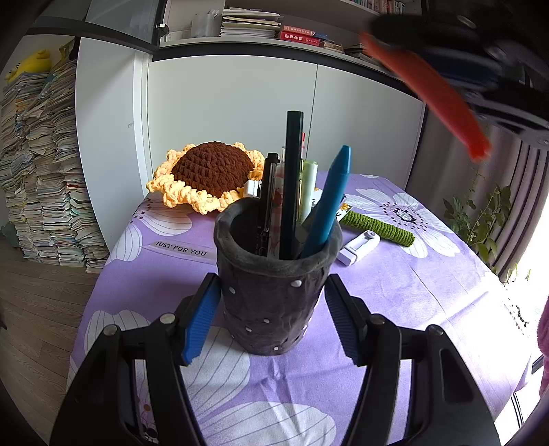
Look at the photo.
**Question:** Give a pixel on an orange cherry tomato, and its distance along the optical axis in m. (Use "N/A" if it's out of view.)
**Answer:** N/A

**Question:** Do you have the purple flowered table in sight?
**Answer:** yep

